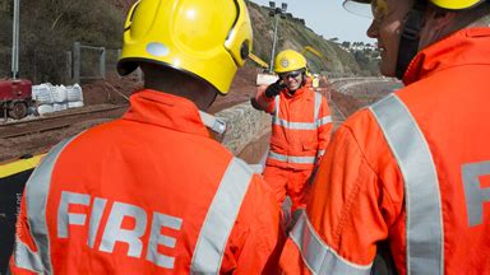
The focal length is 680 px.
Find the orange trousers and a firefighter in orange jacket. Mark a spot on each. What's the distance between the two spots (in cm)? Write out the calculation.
Orange trousers: pixel (289, 185), depth ≈ 458.6 cm
Firefighter in orange jacket: pixel (294, 129), depth ≈ 465.6 cm
Difference across the image ≈ 37.6 cm
Depth difference = 465.6 - 458.6 = 7.0 cm
Distance = √(difference across the image² + depth difference²) = √(37.6² + 7.0²) = 38.2 cm
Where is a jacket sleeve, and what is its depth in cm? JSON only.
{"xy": [323, 129], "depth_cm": 471.3}
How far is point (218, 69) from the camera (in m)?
2.553
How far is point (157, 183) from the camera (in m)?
2.336
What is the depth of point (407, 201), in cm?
215.6
